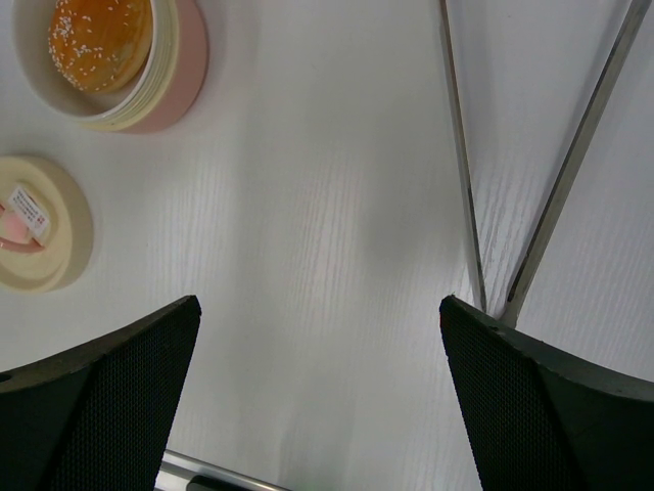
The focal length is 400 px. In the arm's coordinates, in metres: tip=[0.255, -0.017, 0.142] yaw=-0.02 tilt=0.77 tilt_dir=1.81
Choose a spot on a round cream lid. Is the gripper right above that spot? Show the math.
Round cream lid: pixel (44, 255)
Going straight down, the gripper lands at: (364, 253)
Offset right in the picture: about -0.264 m
Offset up in the picture: about -0.012 m
Picture right, in the arm's axes = (cos(yaw), sin(yaw)) = (cos(-0.02), sin(-0.02)) = (1.000, -0.020)
Picture up, in the arm's axes = (-sin(yaw), cos(yaw)) = (0.020, 1.000)
Move = offset right * picture right + offset up * picture up = -0.264 * (1.000, -0.020) + (-0.012) * (0.020, 1.000) = (-0.264, -0.007) m
Target = tip + move = (0.255, -0.017) + (-0.264, -0.007) = (-0.009, -0.024) m
Distance to move = sqrt((-0.264)^2 + (-0.007)^2) = 0.264 m
Lined up (within 0.02 m)? 0.264 >= 0.02, so no
